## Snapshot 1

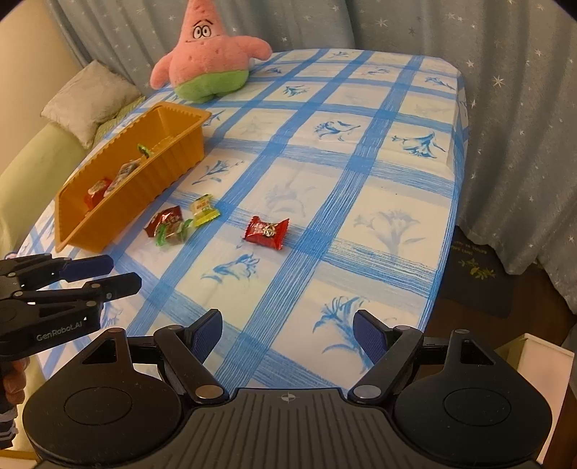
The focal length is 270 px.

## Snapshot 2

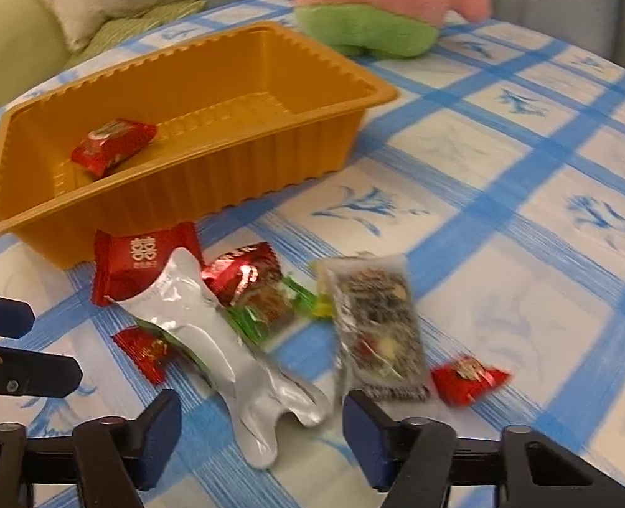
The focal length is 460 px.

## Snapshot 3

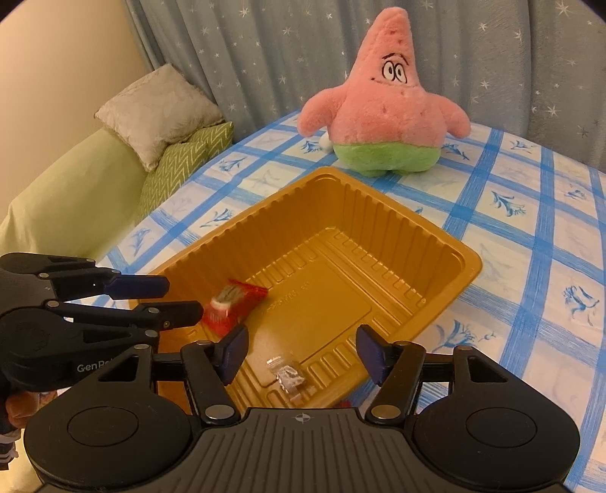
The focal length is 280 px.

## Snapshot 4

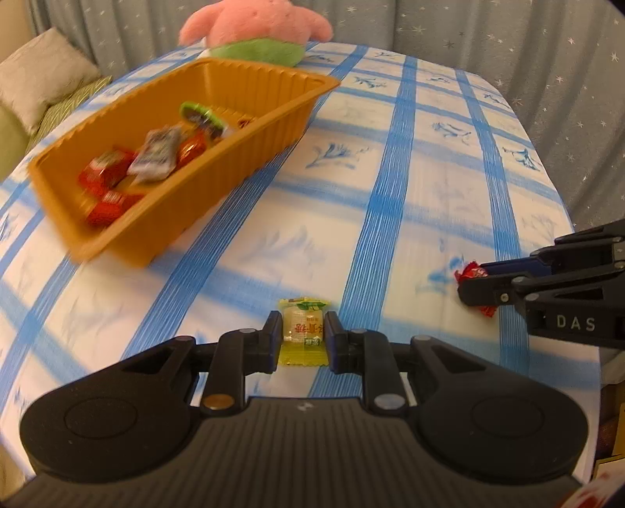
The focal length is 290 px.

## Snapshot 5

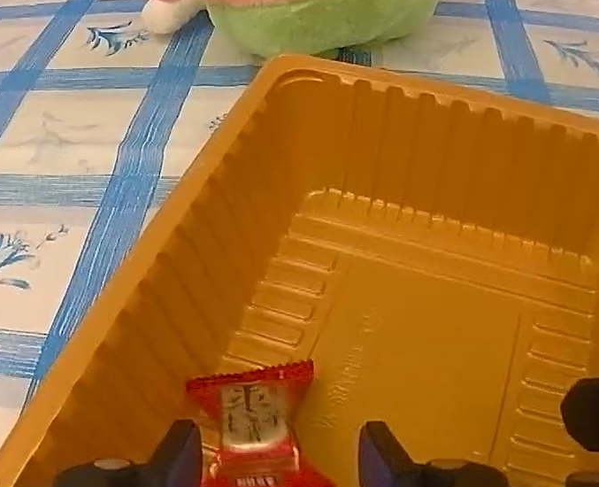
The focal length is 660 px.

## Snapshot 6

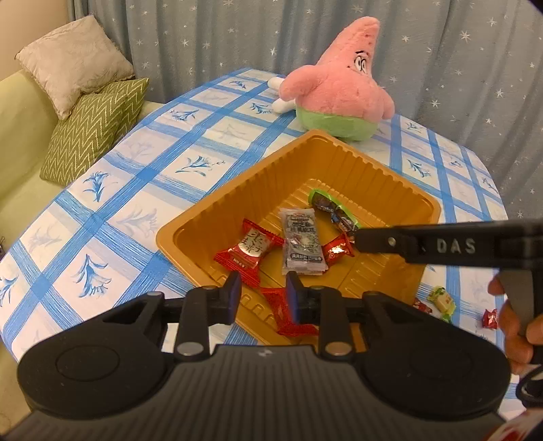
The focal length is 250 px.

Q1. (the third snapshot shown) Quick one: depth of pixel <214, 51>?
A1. About 843 millimetres.

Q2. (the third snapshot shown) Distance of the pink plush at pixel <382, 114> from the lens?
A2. About 299 millimetres.

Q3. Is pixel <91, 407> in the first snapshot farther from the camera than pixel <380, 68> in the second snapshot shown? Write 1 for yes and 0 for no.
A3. 0

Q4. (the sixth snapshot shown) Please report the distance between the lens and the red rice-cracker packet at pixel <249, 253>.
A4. About 245 millimetres.

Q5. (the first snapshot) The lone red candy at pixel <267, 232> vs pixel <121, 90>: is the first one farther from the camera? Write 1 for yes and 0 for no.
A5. 0

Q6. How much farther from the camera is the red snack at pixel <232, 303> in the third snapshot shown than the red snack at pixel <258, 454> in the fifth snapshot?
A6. 43 millimetres.

